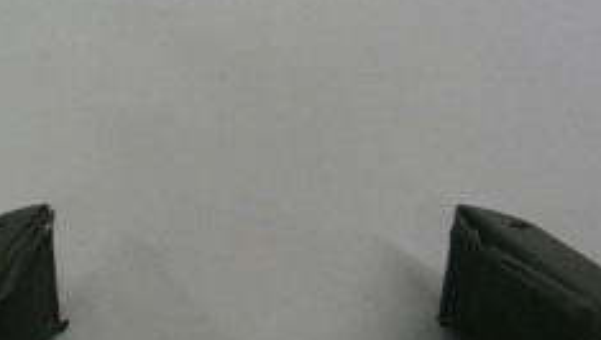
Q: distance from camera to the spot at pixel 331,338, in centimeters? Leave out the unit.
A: 10.7
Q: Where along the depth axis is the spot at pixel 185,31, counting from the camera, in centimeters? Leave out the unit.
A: 14.3
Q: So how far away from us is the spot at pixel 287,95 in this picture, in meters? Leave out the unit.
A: 0.136
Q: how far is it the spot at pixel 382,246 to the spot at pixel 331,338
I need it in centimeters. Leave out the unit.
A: 2.3
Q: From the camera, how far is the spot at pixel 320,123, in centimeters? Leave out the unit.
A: 13.3
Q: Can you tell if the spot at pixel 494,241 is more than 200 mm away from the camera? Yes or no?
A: No.
